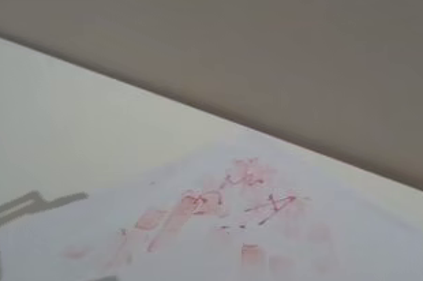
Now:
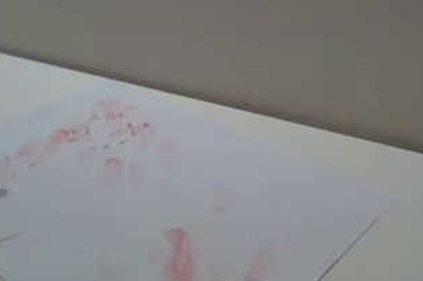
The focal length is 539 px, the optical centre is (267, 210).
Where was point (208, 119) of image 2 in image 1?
[369, 196]
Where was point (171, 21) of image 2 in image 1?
[335, 68]
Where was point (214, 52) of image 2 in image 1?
[387, 112]
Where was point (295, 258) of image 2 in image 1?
out of view
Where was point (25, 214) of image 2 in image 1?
out of view
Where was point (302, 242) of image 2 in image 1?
out of view
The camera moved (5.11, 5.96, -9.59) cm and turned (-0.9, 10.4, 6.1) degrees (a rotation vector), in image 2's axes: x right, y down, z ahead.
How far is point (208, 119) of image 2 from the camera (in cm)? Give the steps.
In image 1: (369, 196)
Lens distortion: small
With the camera's turn undone = (369, 196) rotated by (0.9, -10.4, -6.1) degrees = (268, 182)
Shift in y = 182 − 119 = 63 px
Pixels from centre = 182 − 210 = -28 px
Depth = (focal length × move down − pixels from centre × move ahead) / shift = (539 × 5.96 − (-28) × (-9.59)) / 63 = (3212.44 − 268.52) / 63 = 2943.92 / 63 = 46.7 cm
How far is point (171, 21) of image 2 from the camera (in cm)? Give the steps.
In image 1: (335, 68)
Lens distortion: small
With the camera's turn undone = (335, 68) rotated by (0.9, -10.4, -6.1) degrees = (221, 58)
Shift in x = 221 − 171 = 50 px
Pixels from centre = 221 − 267 = -46 px
Depth = (focal length × move right − pixels from centre × move ahead) / shift = (539 × 5.11 − (-46) × (-9.59)) / 50 = (2754.29 − 441.14) / 50 = 2313.15 / 50 = 46.3 cm
